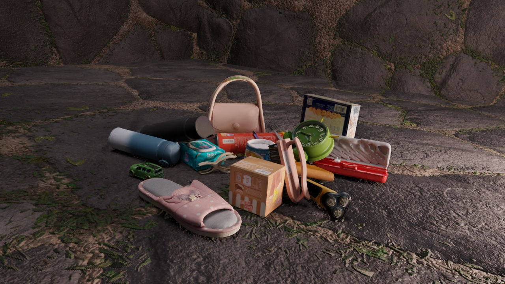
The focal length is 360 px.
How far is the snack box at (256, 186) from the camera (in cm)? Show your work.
Edge pixels: (257, 158), (257, 214)
Physical size across the view ≈ 12.3 cm
Size in pixels = 214 - 158 = 56 px
Distance = focal length × physical size / size in pixels = 360 × 12.3 / 56 = 79.1 cm
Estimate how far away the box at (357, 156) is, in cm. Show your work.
Edge pixels: (313, 162), (387, 177)
Physical size across the view ≈ 20.7 cm
Size in pixels = √((387 - 313)² + (177 - 162)²) = 76 px
Distance = focal length × physical size / size in pixels = 360 × 20.7 / 76 = 98.1 cm
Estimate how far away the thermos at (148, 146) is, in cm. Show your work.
Edge pixels: (108, 137), (180, 156)
Physical size across the view ≈ 20.7 cm
Size in pixels = √((180 - 108)² + (156 - 137)²) = 74 px
Distance = focal length × physical size / size in pixels = 360 × 20.7 / 74 = 100.7 cm
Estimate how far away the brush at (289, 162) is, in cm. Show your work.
Edge pixels: (283, 138), (297, 202)
Physical size across the view ≈ 14.6 cm
Size in pixels = √((297 - 283)² + (202 - 138)²) = 66 px
Distance = focal length × physical size / size in pixels = 360 × 14.6 / 66 = 79.6 cm
